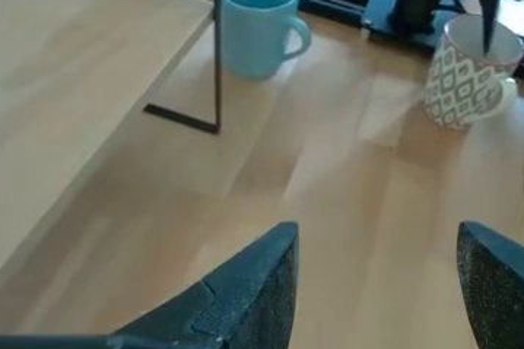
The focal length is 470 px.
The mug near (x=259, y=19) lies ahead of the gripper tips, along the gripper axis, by 0.393 metres.
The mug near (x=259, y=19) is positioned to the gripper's left.
